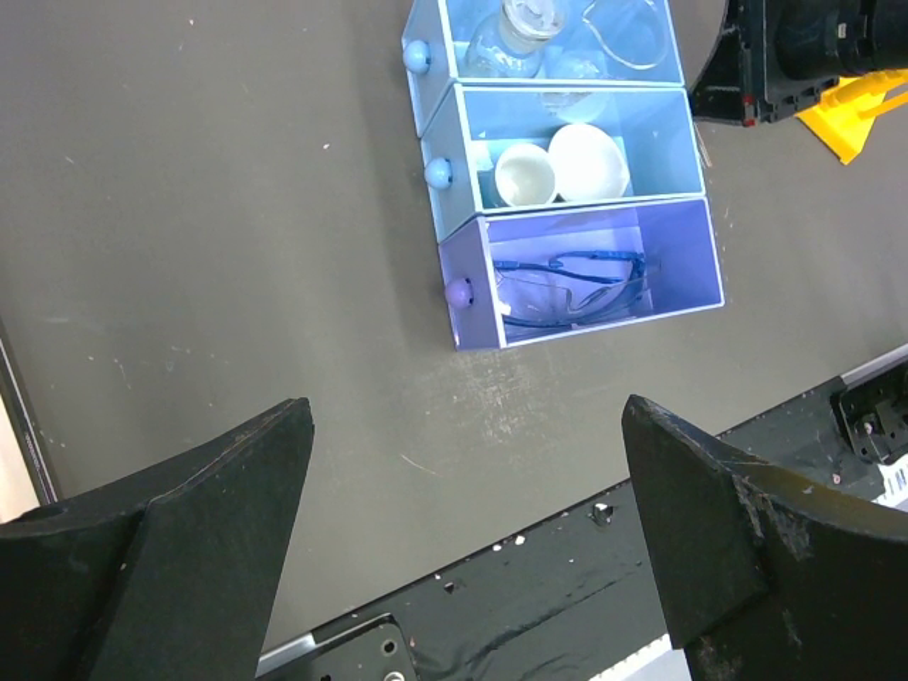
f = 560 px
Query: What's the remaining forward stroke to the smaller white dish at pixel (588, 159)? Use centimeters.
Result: approximately 27 cm
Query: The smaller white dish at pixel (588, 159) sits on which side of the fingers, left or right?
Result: right
